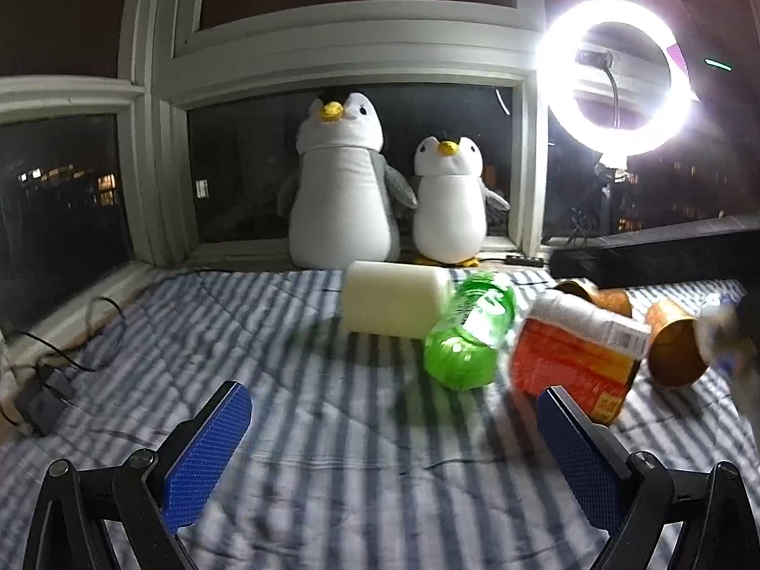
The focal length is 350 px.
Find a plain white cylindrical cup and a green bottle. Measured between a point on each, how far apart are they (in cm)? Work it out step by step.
Plain white cylindrical cup: at (387, 298), depth ≈ 32.2 cm
Green bottle: at (463, 344), depth ≈ 25.1 cm
Offset in the image plane ≈ 6.5 cm
Depth offset = 32.2 - 25.1 = 7.1 cm
Total distance = √(offset in the image plane² + depth offset²) = √(6.5² + 7.1²) = 9.6 cm
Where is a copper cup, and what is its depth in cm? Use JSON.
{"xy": [675, 362], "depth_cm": 25.2}
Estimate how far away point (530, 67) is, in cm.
46.3
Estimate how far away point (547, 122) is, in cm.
51.5
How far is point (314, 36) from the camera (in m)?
0.456
